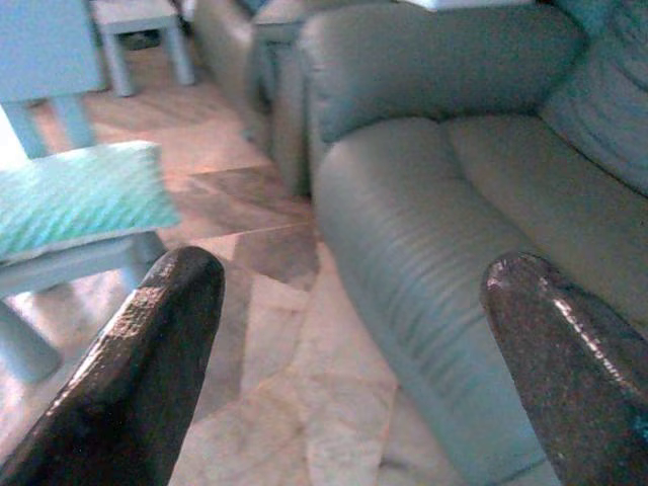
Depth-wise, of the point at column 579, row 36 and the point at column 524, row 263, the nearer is the point at column 524, row 263.
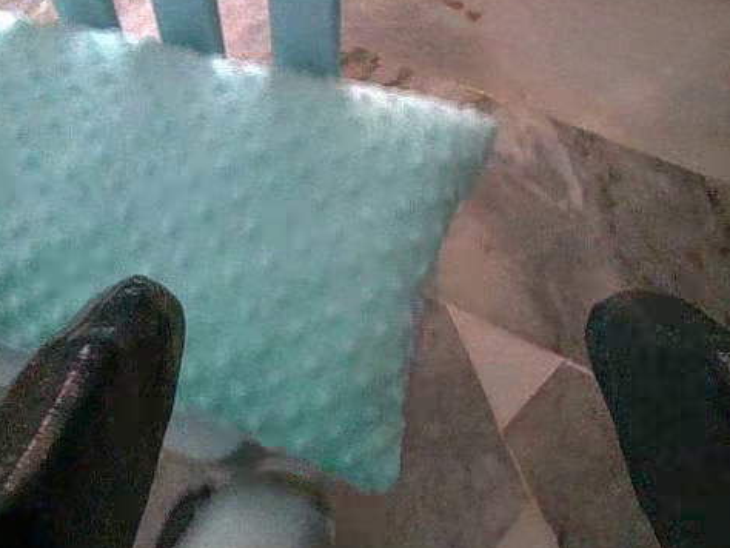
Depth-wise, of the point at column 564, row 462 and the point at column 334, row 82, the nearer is the point at column 334, row 82.
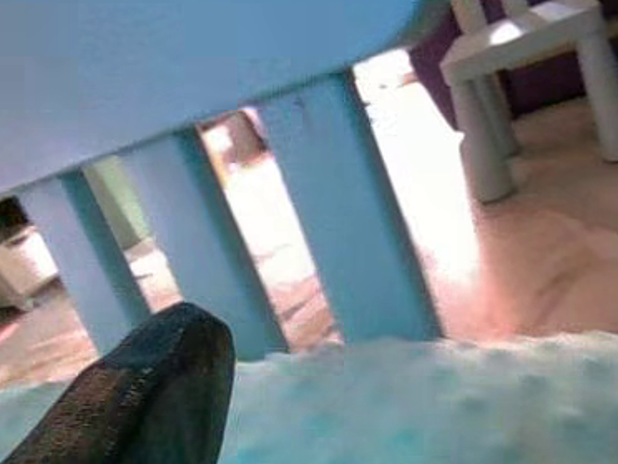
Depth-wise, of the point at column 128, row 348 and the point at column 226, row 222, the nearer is the point at column 128, row 348.
